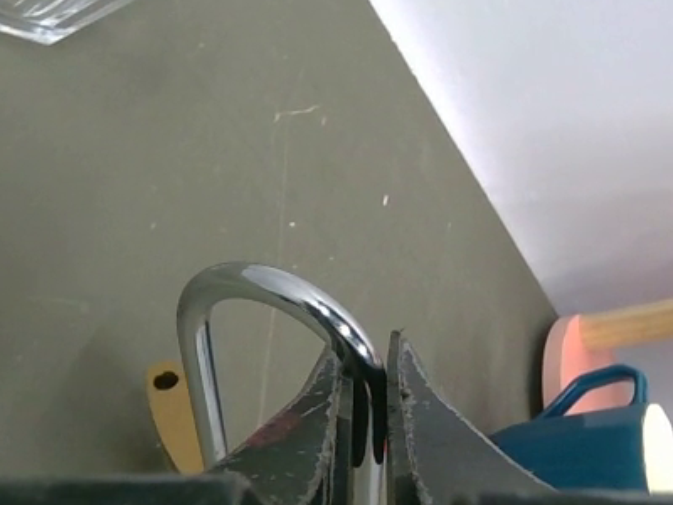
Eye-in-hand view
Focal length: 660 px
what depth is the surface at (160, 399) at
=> 20.6 centimetres
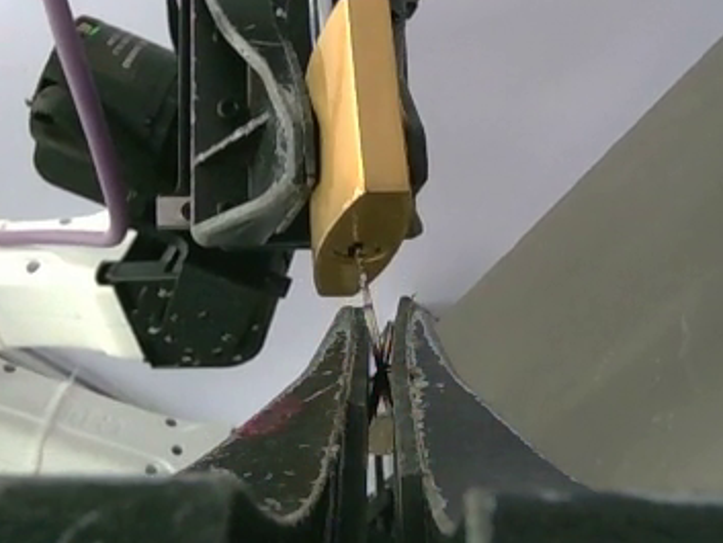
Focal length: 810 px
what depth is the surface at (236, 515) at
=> 3.5 centimetres
